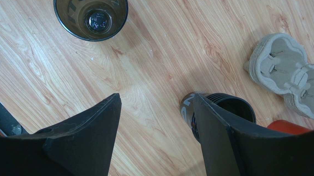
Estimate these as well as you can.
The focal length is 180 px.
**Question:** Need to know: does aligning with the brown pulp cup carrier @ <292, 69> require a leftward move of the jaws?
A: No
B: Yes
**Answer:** A

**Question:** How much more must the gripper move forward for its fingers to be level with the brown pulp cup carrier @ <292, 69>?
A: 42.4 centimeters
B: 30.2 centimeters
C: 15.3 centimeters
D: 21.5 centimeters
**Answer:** C

